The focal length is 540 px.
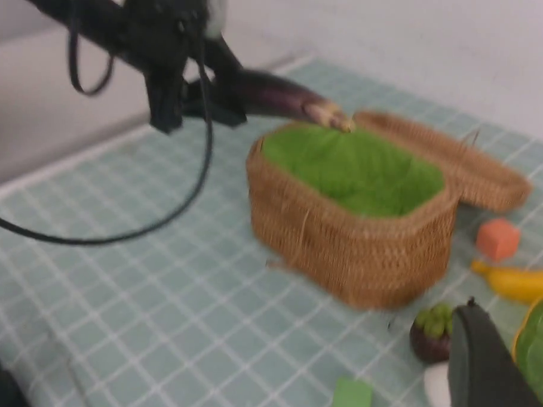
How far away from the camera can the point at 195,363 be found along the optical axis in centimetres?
59.4

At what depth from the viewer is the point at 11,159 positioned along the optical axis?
39.93 inches

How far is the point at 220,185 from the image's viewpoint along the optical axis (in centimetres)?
87.2

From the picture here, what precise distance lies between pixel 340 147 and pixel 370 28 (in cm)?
45.7

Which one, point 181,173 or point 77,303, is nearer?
point 77,303

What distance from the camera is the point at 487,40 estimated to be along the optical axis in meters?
0.92

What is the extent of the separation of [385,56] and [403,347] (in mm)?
692

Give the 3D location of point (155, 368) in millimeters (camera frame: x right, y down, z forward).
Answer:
(-124, 178, 594)

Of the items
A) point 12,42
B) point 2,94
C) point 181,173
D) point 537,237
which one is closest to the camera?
point 537,237

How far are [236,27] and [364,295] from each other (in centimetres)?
102.4

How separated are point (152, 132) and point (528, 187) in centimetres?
66.9

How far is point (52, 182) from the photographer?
92.9 centimetres

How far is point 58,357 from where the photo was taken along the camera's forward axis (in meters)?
0.62

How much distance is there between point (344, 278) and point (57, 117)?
0.78 metres

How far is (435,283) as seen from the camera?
65.1 centimetres

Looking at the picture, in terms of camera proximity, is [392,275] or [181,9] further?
[392,275]

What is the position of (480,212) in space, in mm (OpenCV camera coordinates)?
(298, 13, 756)

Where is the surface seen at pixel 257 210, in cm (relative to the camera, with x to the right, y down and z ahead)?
(-1.8, 1.0, 70.7)

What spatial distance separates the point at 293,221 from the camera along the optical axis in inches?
25.37

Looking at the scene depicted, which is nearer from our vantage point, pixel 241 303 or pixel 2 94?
pixel 241 303

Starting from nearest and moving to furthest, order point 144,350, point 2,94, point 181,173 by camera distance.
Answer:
point 144,350
point 181,173
point 2,94

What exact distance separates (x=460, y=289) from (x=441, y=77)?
1.688 ft

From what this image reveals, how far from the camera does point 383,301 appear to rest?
61.6 centimetres
